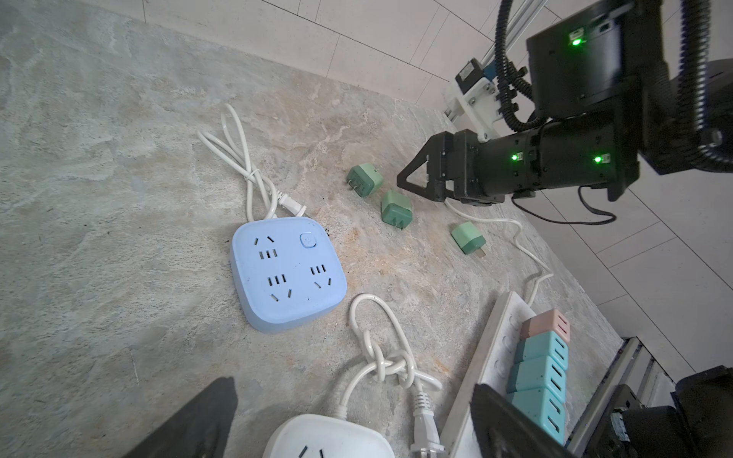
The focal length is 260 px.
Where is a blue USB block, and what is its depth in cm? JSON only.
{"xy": [283, 260], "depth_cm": 23.8}
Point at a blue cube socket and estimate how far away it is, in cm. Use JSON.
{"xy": [538, 373], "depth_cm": 26.0}
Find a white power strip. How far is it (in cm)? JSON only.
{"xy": [490, 366], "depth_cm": 28.7}
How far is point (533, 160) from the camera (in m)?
0.240
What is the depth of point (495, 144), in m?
0.267
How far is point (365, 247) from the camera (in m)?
0.341
